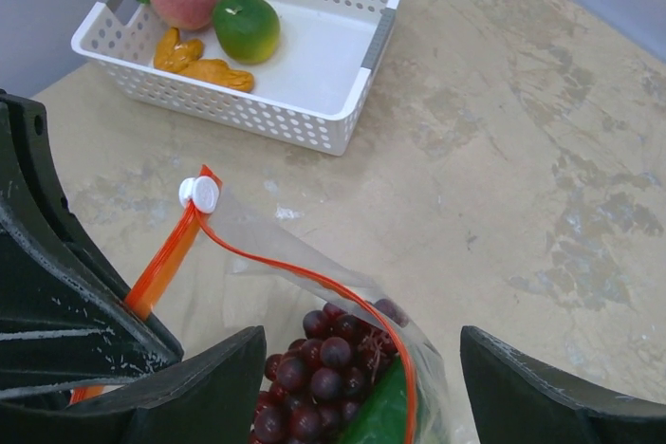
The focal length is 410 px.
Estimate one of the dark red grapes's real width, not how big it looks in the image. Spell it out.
two centimetres

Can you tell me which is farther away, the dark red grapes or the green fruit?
the green fruit

